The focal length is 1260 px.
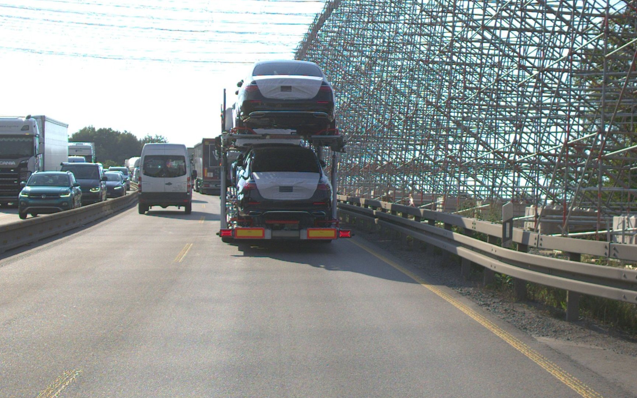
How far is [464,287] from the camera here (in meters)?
17.9

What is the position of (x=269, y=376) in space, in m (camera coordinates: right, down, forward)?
(-0.37, 1.34, 9.65)

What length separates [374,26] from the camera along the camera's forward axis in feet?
245

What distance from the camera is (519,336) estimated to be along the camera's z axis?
12.2 metres

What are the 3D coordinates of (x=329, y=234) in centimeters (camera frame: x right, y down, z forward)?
(22, 66, 2383)

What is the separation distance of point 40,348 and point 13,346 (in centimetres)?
26

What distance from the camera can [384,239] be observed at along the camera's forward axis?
2975 cm

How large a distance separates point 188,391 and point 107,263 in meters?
12.1

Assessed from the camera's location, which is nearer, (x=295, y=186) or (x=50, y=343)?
(x=50, y=343)

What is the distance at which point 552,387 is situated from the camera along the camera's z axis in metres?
9.26

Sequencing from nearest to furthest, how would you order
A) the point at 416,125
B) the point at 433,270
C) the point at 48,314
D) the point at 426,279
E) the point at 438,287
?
the point at 48,314 < the point at 438,287 < the point at 426,279 < the point at 433,270 < the point at 416,125

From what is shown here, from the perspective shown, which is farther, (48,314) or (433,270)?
(433,270)

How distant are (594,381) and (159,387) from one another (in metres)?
3.26

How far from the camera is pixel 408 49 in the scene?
210 feet

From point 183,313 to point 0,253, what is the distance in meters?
9.29

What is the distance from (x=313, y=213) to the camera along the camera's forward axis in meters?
23.7

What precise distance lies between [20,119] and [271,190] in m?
31.4

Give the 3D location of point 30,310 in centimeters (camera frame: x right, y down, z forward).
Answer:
(-312, 120, 1367)

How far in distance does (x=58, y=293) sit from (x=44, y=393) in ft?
23.1

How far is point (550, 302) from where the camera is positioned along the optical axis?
50.8 ft

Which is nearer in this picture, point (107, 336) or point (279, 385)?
point (279, 385)

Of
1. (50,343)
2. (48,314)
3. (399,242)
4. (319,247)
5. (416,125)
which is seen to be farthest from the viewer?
(416,125)

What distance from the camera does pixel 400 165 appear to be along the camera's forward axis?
6133cm
